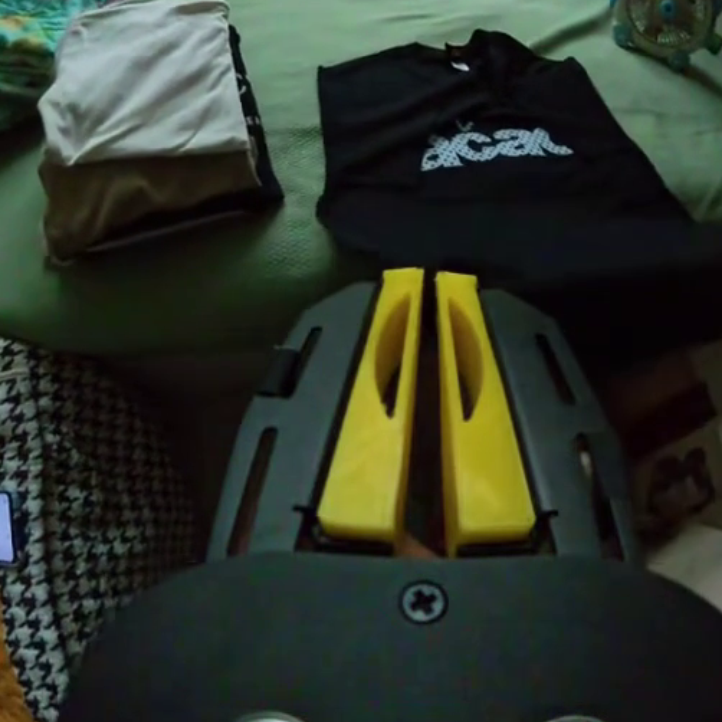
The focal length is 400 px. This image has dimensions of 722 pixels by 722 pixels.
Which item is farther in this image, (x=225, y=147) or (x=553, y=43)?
(x=553, y=43)

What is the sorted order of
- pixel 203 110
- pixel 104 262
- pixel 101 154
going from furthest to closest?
pixel 104 262 > pixel 203 110 > pixel 101 154

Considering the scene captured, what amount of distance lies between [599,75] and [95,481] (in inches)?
55.70

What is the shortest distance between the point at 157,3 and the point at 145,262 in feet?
1.507

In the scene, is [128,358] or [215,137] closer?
[215,137]

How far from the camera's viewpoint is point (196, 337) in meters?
0.617

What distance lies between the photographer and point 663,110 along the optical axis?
706 millimetres

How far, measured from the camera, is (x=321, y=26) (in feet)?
2.508

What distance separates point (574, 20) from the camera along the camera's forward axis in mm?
802

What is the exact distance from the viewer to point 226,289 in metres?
0.592

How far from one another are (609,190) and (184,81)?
756mm

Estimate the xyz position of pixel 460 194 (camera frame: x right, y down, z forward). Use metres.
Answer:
(0.161, -0.272, 0.610)

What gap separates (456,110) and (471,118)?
33 millimetres

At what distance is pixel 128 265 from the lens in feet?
1.870

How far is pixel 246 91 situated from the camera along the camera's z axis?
57.9 cm

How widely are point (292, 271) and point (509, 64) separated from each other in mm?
675

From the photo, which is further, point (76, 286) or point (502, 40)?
point (502, 40)

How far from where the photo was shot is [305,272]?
1.966 feet

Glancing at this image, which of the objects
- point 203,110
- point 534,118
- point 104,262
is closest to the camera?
point 203,110

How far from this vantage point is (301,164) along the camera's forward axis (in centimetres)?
63.3

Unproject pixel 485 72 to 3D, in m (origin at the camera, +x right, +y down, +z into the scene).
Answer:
(0.249, -0.611, 0.687)

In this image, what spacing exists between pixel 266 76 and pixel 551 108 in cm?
60.4

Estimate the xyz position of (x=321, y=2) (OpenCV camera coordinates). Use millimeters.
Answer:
(-152, -952, 821)
